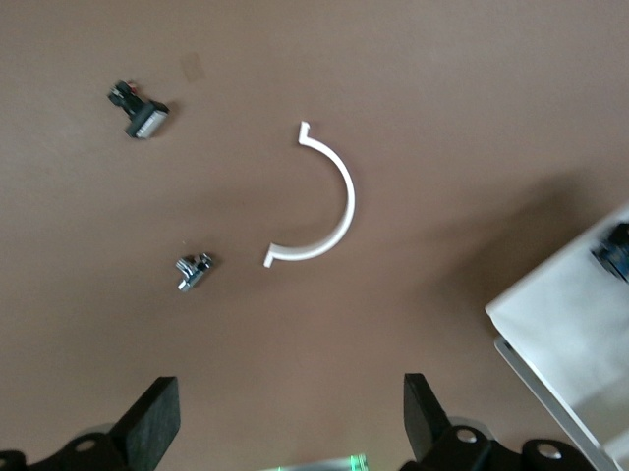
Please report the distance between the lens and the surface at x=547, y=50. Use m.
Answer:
Approx. 0.450 m.
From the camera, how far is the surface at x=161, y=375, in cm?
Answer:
Approx. 58.7 cm.
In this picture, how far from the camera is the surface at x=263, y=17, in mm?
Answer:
Approx. 436 mm.
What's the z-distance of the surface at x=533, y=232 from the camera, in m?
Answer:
Approx. 0.521 m.
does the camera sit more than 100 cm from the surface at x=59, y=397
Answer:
No.
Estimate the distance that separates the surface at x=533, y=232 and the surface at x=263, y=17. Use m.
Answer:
Approx. 0.443 m.
